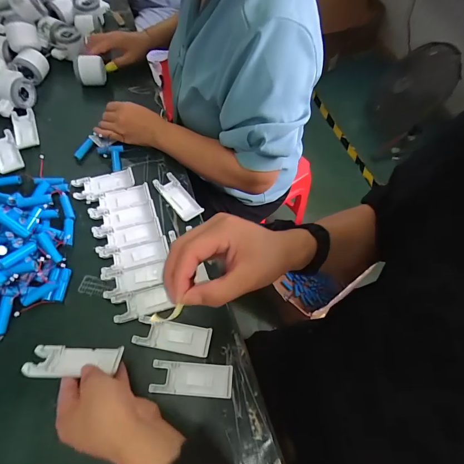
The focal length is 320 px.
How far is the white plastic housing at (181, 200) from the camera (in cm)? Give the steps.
Edge pixels: (154, 179), (190, 219)
True span ≈ 9.6 cm
Span in pixels = √((190 − 154)² + (219 − 179)²) = 54 px
Depth = focal length × true span ÷ span in pixels = 320 × 9.6 ÷ 54 = 56.9 cm
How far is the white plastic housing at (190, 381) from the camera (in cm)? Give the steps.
Edge pixels: (149, 384), (231, 391)
True span ≈ 10.8 cm
Span in pixels = √((231 − 149)² + (391 − 384)²) = 82 px
Depth = focal length × true span ÷ span in pixels = 320 × 10.8 ÷ 82 = 42.1 cm
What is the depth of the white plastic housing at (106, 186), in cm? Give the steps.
Edge pixels: (72, 194), (134, 180)
True span ≈ 11.4 cm
Span in pixels = √((134 − 72)² + (194 − 180)²) = 64 px
Depth = focal length × true span ÷ span in pixels = 320 × 11.4 ÷ 64 = 57.0 cm
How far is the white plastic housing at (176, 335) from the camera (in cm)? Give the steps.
Edge pixels: (132, 335), (208, 351)
True span ≈ 10.8 cm
Span in pixels = √((208 − 132)² + (351 − 335)²) = 78 px
Depth = focal length × true span ÷ span in pixels = 320 × 10.8 ÷ 78 = 44.3 cm
